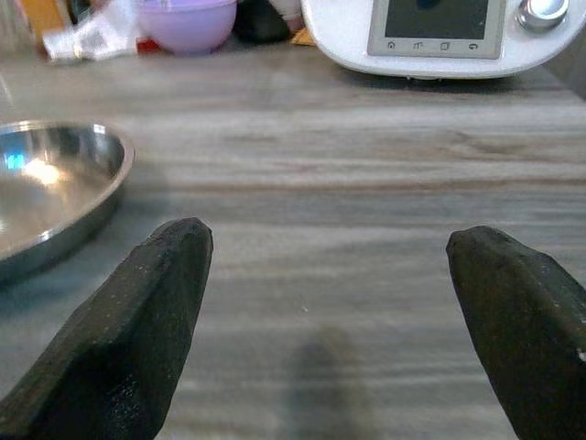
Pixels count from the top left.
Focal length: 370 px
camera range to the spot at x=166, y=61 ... 0.500 meters
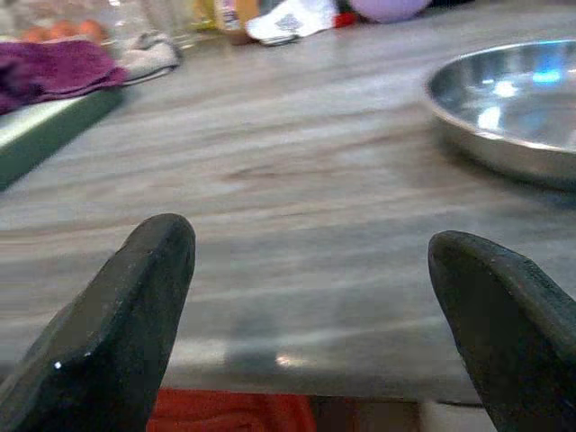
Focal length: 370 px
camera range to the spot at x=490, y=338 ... 0.073 meters
